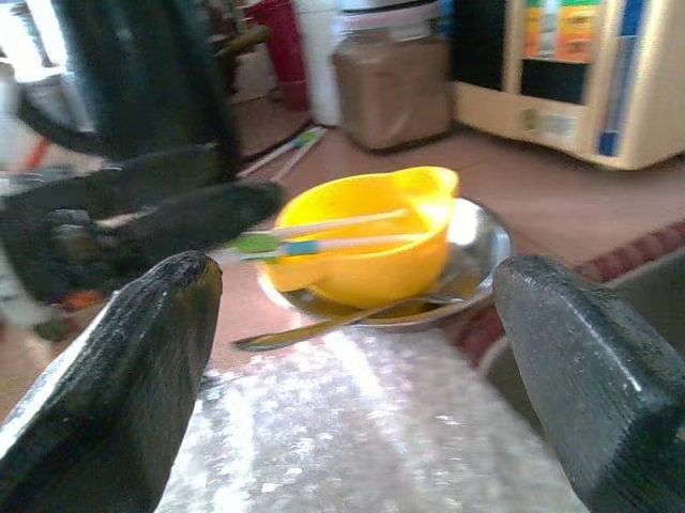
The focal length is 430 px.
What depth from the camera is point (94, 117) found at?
422 mm

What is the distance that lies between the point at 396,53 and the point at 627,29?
0.671 feet

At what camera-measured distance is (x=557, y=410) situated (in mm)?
74

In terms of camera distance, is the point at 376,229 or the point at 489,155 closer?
the point at 376,229

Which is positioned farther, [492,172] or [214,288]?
[492,172]

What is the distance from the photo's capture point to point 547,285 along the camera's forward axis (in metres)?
0.08

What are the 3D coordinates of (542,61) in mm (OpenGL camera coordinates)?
(175, 163, -367)

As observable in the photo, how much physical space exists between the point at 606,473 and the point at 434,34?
461 mm

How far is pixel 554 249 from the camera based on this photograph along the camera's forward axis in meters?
0.31

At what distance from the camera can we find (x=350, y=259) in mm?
234

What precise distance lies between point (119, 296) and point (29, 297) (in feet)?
0.46

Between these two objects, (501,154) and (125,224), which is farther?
(501,154)

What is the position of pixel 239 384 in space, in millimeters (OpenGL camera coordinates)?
(-54, -73, -233)

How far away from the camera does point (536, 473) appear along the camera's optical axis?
0.509 feet

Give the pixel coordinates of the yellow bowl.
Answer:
[369, 229]

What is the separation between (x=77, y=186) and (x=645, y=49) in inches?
14.27

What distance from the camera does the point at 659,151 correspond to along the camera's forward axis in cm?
33.9

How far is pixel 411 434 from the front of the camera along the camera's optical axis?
0.18 m
